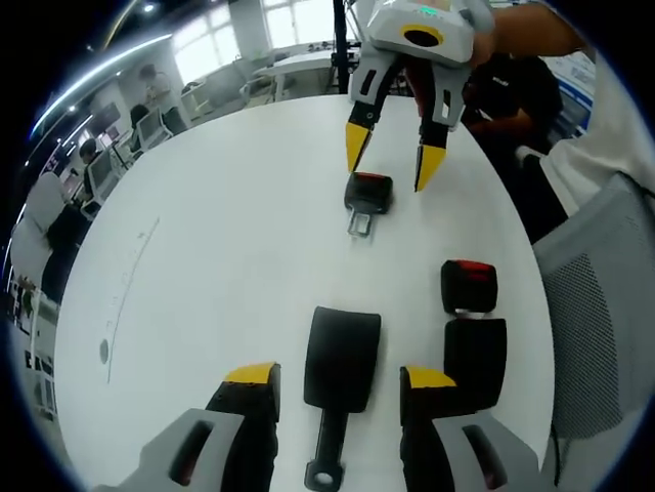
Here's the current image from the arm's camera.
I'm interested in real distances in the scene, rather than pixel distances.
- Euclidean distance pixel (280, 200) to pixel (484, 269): 23 cm
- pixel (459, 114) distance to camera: 13 cm
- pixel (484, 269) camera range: 16 cm
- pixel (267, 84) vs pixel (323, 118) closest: Pixel (323, 118)
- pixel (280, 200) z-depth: 25 cm
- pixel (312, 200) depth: 25 cm
